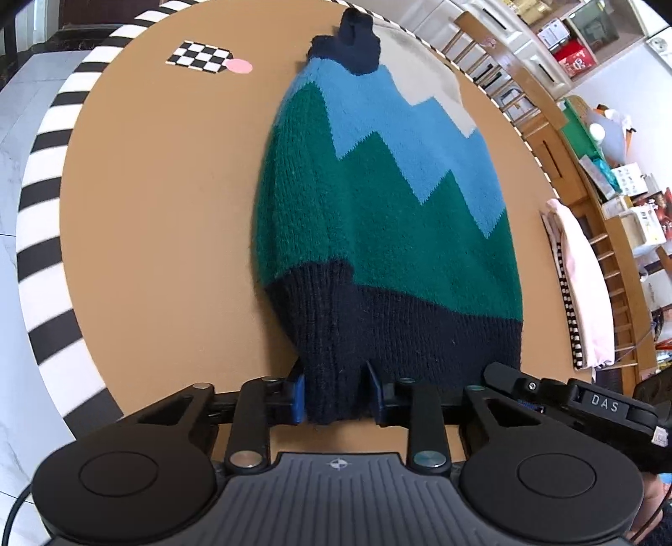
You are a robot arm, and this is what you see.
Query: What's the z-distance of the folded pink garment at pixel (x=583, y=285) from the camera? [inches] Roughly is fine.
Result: 16
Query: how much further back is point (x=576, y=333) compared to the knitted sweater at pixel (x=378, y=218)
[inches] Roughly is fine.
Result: 7
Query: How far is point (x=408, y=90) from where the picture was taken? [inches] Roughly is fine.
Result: 12
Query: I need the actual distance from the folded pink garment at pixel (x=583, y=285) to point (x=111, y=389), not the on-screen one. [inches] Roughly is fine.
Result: 23
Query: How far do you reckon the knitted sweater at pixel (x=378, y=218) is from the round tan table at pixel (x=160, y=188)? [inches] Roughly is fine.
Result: 6
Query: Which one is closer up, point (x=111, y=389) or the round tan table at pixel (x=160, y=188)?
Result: point (x=111, y=389)
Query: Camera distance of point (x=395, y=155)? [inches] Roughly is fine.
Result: 10
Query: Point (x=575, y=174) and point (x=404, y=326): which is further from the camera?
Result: point (x=575, y=174)
